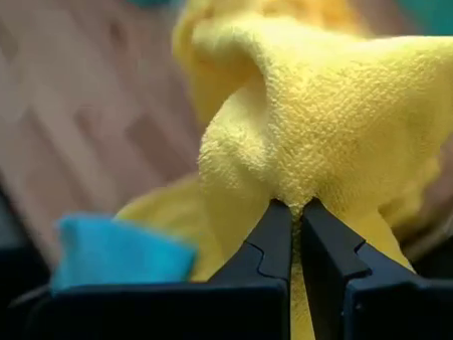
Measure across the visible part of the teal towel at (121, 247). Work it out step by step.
True size: about 12.2 cm
Edge pixels: (63, 253), (181, 242)
Size in pixels = sqrt((181 - 63)^2 + (253 - 242)^2) = 119 px
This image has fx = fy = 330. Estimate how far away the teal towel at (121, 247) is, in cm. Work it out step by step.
Depth = focal length * true size / size in pixels = 330 * 12.2 / 119 = 33.8 cm
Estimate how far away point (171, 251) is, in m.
0.347
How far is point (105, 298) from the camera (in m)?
0.034
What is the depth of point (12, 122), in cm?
42.8
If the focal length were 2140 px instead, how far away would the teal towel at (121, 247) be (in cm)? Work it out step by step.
Depth = focal length * true size / size in pixels = 2140 * 12.2 / 119 = 219.4 cm
